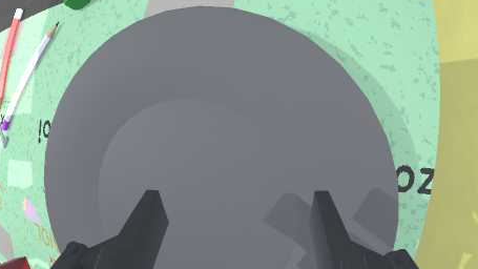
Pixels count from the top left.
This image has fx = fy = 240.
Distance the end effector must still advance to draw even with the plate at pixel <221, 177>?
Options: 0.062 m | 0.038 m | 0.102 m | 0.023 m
0.038 m

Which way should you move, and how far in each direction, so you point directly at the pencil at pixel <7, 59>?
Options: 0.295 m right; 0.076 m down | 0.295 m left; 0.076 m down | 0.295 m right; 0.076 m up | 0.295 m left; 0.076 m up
0.295 m left; 0.076 m up

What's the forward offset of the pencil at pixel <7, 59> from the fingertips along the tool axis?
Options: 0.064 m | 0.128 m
0.128 m

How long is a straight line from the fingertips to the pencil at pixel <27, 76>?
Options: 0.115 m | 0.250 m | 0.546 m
0.250 m

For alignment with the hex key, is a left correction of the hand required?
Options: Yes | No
Yes

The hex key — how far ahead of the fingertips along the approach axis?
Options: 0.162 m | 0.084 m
0.084 m

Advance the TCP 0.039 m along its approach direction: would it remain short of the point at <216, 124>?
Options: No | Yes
Yes

